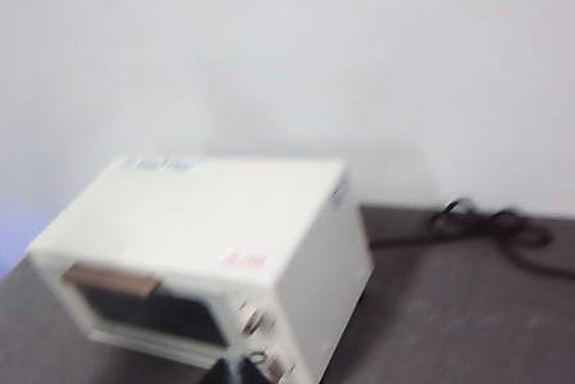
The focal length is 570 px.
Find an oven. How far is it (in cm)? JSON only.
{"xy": [215, 263], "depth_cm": 57.9}
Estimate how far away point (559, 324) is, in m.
0.644
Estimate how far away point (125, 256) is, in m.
0.638
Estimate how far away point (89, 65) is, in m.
0.964
